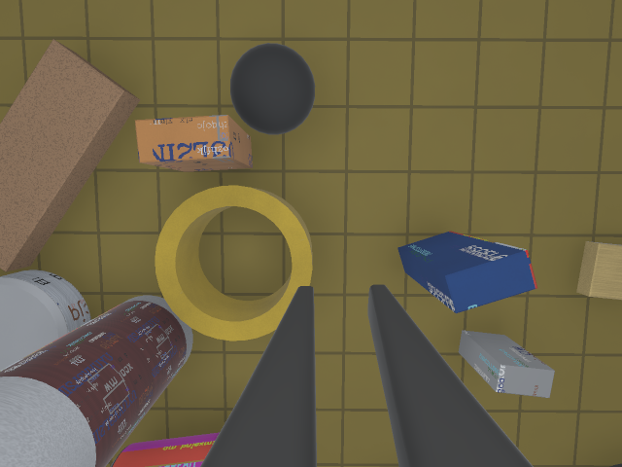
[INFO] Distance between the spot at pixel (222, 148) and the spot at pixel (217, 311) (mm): 113 mm
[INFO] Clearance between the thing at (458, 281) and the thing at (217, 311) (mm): 66 mm
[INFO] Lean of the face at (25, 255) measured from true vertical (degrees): 0°
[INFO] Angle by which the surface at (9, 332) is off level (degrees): 0°
